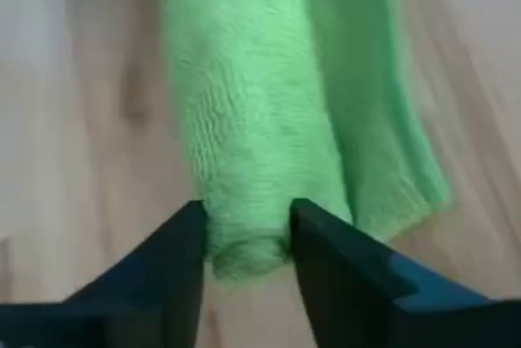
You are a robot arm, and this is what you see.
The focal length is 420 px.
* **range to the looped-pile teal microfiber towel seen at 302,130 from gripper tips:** 28 millimetres
